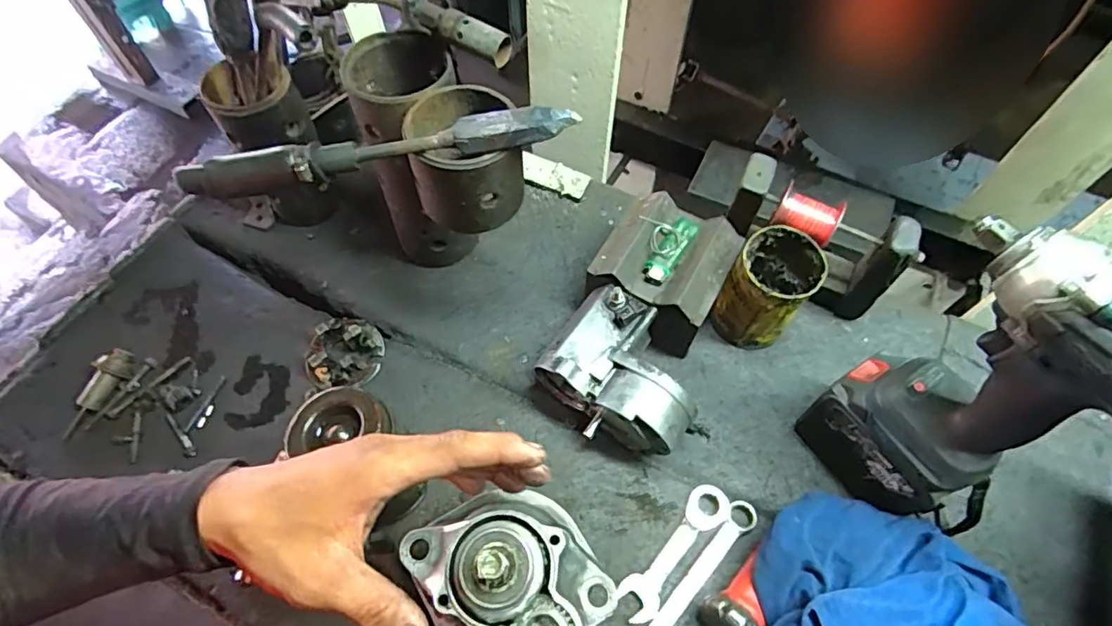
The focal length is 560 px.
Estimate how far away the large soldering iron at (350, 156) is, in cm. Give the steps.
Opposite edges: (179, 186), (582, 118)
Real span across the line of sight ≈ 29.1 cm
Apparent span = √((582 - 179)² + (186 - 118)²) = 409 px
Depth = focal length × real span / apparent span = 560 × 29.1 / 409 = 39.8 cm
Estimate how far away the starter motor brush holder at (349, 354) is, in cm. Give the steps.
Opposite edges: (306, 354), (385, 354)
Real span across the line of sight ≈ 8.0 cm
Apparent span = 385 - 306 = 79 px
Depth = focal length × real span / apparent span = 560 × 8.0 / 79 = 56.7 cm
